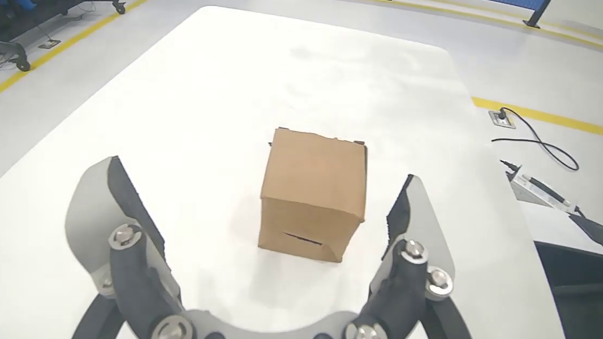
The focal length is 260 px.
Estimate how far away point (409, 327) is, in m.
0.064
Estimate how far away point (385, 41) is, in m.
0.565
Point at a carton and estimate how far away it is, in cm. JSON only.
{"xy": [313, 196], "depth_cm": 18.5}
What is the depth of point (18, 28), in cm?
161.3
